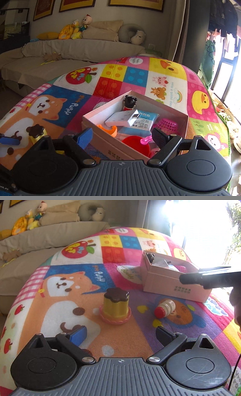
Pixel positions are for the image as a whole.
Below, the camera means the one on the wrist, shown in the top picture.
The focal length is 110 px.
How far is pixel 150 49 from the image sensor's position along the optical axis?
100.9 centimetres

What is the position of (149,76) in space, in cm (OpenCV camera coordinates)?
(12.1, -11.4, 48.4)

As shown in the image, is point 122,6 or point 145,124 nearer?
point 145,124

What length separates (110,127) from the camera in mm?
268

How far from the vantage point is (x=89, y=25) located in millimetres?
1169

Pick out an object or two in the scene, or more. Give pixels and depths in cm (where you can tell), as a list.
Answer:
- pink basket (167,125): 26.6 cm
- box (114,150): 18.7 cm
- red bowl (138,143): 21.0 cm
- orange toy (109,129)
- white USB adapter (122,118): 25.9 cm

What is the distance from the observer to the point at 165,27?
3.423 ft

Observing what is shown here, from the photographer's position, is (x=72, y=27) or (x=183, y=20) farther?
(x=72, y=27)

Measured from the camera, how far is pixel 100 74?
0.472 m

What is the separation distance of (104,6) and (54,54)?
908mm

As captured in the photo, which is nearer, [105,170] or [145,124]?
[105,170]

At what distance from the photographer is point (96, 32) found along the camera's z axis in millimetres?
1107

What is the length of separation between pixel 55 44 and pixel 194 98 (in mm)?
1712

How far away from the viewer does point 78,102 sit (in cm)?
36.9

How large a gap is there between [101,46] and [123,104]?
1031 millimetres

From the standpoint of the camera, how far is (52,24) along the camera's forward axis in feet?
4.279

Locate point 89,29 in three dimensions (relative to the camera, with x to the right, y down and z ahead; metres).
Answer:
(-0.409, -0.904, 1.131)

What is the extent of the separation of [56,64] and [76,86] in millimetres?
841
